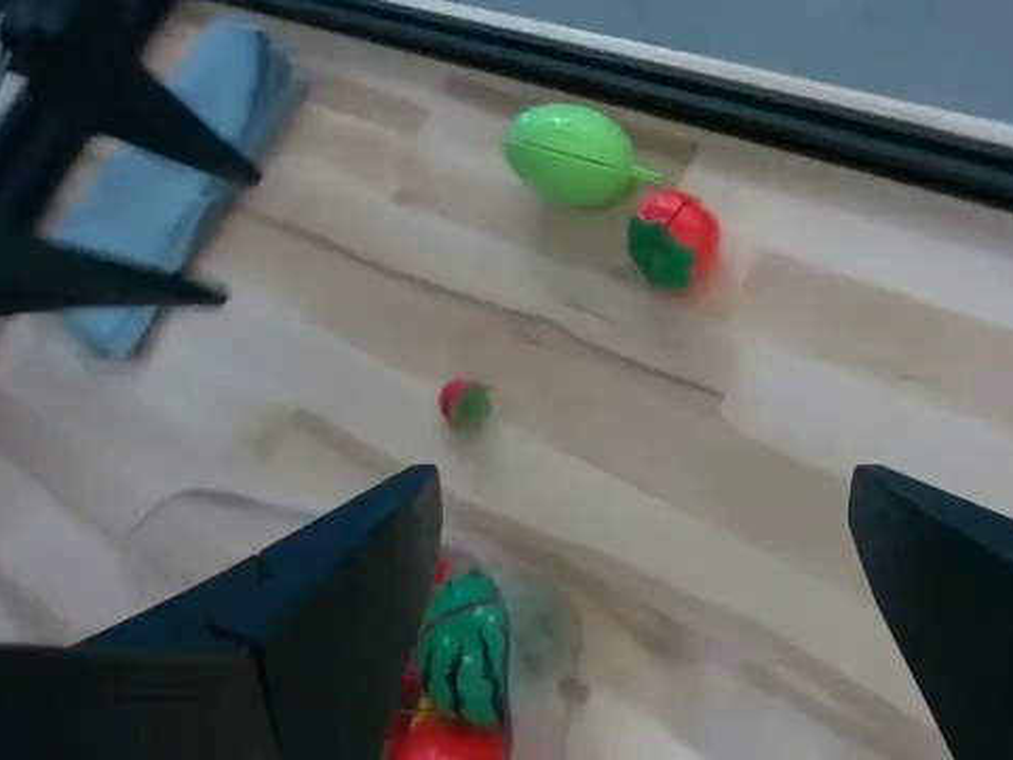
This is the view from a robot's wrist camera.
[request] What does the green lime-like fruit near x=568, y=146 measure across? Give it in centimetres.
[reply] Approx. 6.3 centimetres
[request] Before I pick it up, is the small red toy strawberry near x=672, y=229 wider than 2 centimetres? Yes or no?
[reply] Yes
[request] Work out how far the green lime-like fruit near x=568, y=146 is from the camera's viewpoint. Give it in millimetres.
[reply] Approx. 336 millimetres
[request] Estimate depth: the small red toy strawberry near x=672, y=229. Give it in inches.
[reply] Approx. 12.2 inches
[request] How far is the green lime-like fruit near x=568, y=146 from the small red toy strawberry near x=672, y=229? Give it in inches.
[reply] Approx. 2.8 inches
